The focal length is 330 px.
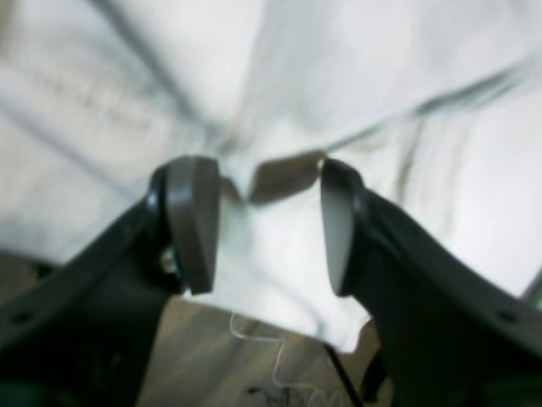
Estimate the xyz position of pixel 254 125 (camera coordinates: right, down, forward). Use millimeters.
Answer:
(-6, -29, 121)

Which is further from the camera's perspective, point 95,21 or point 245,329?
point 245,329

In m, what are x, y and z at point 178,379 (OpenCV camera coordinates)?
(-0.316, 0.607, 1.111)

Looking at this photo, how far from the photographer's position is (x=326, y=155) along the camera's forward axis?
0.132 metres

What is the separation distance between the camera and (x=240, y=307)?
0.486ft

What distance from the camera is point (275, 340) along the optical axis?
115.3 cm

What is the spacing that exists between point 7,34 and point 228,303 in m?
0.123

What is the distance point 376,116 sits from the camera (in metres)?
0.131

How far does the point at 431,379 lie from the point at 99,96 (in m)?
0.121

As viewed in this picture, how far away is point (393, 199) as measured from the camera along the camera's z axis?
14.8 centimetres

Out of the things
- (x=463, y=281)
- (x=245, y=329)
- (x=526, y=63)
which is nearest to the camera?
(x=463, y=281)

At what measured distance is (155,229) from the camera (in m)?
0.085

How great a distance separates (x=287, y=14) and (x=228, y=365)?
1221 millimetres

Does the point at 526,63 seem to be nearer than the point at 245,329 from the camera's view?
Yes

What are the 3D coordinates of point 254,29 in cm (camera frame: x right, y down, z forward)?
(-0.6, -5.8, 10.9)

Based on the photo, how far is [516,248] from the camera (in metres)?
0.177

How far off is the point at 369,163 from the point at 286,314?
0.080 m

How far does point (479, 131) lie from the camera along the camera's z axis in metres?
0.145

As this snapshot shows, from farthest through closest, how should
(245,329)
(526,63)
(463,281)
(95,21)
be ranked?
1. (245,329)
2. (526,63)
3. (95,21)
4. (463,281)

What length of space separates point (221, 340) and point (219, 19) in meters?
1.128

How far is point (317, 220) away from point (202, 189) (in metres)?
0.065

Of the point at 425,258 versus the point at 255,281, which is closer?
the point at 425,258

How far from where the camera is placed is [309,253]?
0.148m
